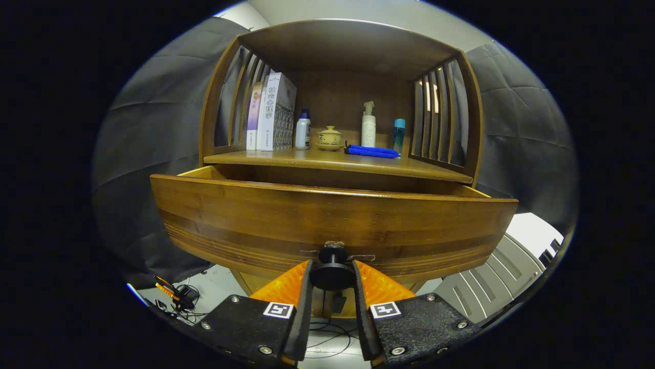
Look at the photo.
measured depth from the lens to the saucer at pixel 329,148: 46 centimetres
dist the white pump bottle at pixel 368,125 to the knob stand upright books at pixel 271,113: 28 centimetres
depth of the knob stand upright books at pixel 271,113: 35 centimetres
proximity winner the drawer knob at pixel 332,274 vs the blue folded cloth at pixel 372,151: The drawer knob
